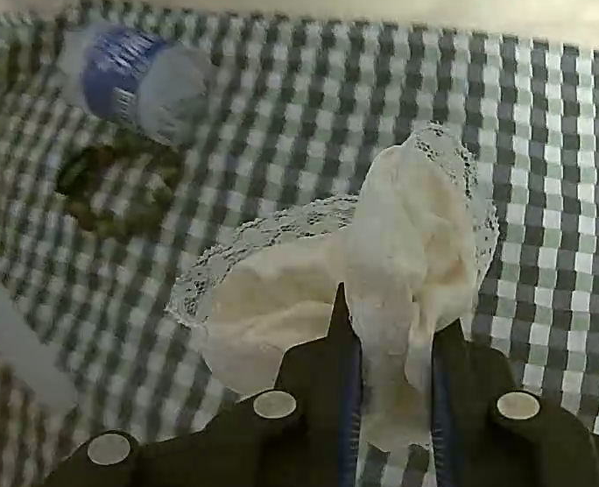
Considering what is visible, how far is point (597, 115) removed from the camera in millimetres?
258

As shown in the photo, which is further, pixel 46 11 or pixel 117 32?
pixel 46 11

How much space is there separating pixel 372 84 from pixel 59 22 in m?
0.253

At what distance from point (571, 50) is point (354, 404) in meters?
0.273

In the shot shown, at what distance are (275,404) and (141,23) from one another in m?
0.354

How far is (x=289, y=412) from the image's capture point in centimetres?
8.3

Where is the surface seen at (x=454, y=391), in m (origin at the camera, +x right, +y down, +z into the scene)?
(0.025, 0.025, 0.085)

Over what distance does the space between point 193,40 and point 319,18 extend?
0.292 feet

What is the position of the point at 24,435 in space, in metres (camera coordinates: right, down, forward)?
(-0.172, 0.122, 0.288)

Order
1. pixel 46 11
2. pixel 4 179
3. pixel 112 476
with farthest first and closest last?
pixel 46 11 > pixel 4 179 > pixel 112 476

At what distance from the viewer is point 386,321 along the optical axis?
0.108m

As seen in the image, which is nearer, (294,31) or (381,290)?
(381,290)

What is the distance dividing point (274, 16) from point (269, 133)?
0.091 metres

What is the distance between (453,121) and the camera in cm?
27.8

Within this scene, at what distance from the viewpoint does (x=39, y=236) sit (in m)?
0.332

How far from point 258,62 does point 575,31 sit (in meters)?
0.200

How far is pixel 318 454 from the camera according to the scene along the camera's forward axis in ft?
0.252

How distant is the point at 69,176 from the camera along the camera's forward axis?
1.117ft

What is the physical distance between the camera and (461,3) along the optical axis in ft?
0.996

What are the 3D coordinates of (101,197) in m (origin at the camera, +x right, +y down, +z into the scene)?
(-0.127, -0.025, 0.327)

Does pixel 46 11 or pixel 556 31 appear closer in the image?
pixel 556 31

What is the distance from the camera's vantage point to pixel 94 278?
12.19 inches

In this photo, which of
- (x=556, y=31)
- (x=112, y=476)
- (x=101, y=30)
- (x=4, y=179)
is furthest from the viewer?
(x=4, y=179)
